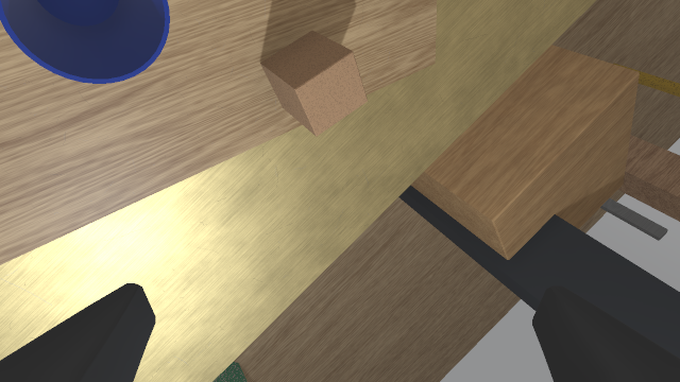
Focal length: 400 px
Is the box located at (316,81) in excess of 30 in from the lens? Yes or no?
No.
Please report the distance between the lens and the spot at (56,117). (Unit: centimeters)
I'd estimate 32.5 cm.
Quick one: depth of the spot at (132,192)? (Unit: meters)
I'd say 0.393 m.
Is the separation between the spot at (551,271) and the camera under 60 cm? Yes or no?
No.
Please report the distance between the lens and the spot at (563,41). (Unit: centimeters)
The spot at (563,41) sits about 212.6 cm away.
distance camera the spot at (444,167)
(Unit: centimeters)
It's 117.3 cm away.
